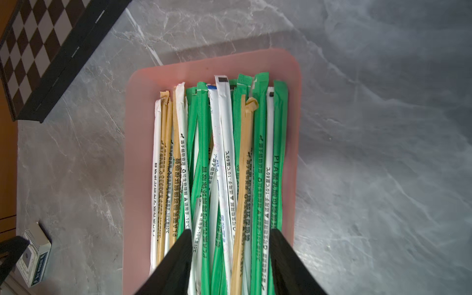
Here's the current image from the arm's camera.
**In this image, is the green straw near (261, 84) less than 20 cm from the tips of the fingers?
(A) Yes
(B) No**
A

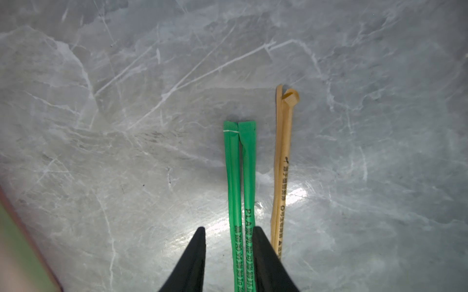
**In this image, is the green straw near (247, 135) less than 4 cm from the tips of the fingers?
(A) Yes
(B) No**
B

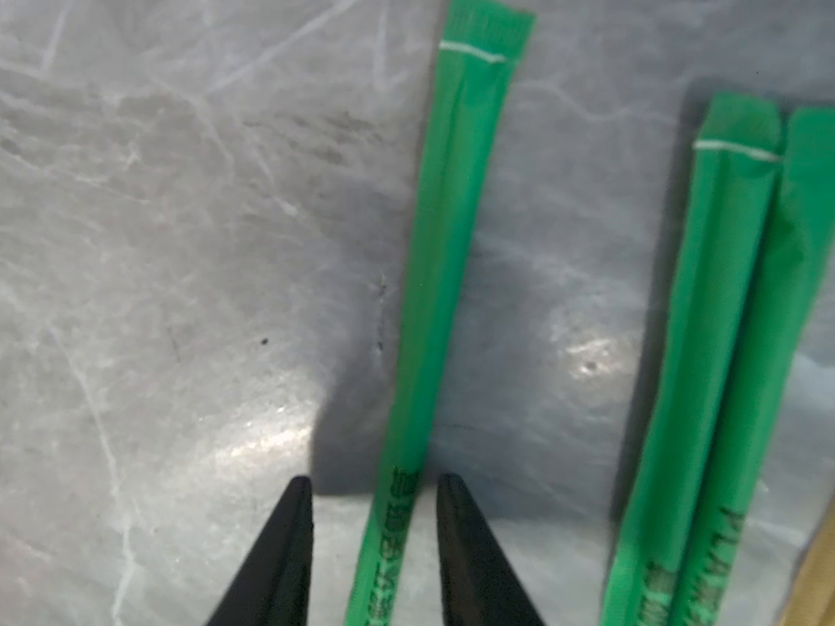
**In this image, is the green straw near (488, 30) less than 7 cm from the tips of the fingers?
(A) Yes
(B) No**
B

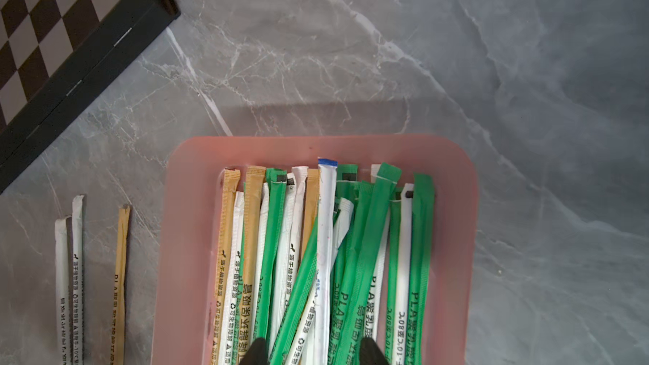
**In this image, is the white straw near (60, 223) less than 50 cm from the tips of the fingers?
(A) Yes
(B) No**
A

